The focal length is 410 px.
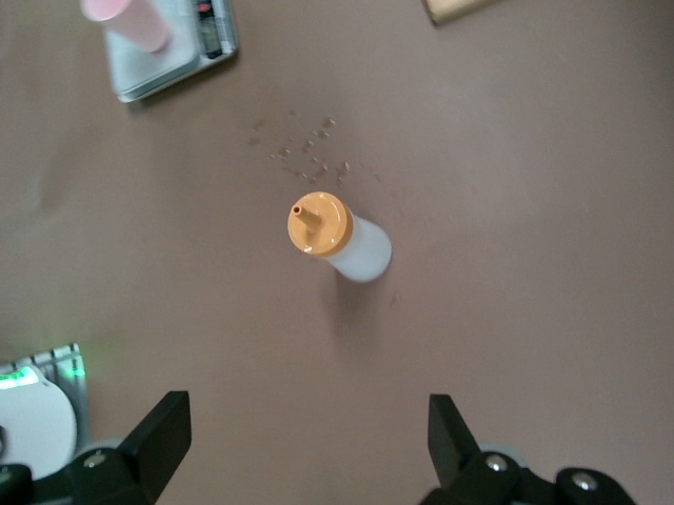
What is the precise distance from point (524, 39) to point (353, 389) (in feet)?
1.487

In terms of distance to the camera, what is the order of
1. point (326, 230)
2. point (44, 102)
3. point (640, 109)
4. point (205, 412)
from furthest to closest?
point (44, 102) > point (205, 412) > point (640, 109) > point (326, 230)

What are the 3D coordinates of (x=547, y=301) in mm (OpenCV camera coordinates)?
(216, 49, 422)

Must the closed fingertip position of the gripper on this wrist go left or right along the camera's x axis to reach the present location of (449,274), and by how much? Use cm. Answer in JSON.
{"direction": "right", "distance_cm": 13.3}

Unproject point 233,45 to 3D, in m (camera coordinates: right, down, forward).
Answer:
(-0.150, -0.294, 0.570)

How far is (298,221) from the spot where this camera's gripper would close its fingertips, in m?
0.197

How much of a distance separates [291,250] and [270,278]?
0.044m

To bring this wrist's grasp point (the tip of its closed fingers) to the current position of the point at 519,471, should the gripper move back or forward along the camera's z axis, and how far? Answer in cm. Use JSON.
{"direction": "back", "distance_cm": 6.2}

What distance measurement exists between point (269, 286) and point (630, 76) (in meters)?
0.471

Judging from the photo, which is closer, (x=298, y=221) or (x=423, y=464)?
(x=298, y=221)

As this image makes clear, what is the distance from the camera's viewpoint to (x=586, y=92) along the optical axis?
442mm

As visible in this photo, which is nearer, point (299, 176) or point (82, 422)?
point (299, 176)

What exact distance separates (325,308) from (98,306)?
1.162 feet

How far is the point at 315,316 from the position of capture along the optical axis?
49.4cm

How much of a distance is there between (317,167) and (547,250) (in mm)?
287

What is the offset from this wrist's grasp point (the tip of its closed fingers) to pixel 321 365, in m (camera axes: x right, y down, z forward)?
(-0.010, 0.072, 0.319)

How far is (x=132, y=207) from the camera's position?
60.5 centimetres

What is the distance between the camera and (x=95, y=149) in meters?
0.645

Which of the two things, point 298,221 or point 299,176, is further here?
point 299,176

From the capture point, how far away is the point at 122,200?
61.2 centimetres

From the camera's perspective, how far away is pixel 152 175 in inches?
23.75

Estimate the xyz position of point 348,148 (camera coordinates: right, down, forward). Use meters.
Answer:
(0.011, -0.134, 0.516)

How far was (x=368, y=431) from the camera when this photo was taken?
455mm

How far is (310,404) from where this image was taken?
48.0 centimetres

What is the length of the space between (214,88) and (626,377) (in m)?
0.620

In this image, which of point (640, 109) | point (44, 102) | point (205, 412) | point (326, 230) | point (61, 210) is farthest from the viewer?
point (44, 102)

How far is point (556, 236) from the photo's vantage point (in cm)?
42.9
